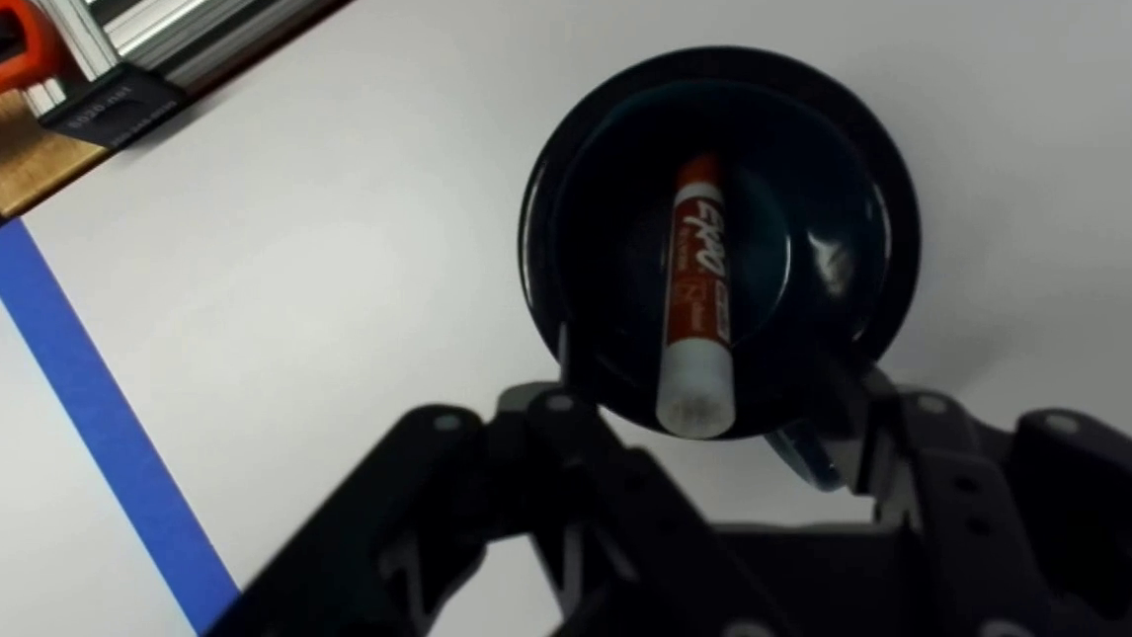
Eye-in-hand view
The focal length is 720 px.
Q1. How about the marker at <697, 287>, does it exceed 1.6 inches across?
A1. no

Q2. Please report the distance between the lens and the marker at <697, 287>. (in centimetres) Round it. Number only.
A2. 19

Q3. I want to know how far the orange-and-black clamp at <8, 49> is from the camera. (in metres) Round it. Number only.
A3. 0.25

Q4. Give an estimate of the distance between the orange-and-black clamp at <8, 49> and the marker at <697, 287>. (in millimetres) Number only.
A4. 246

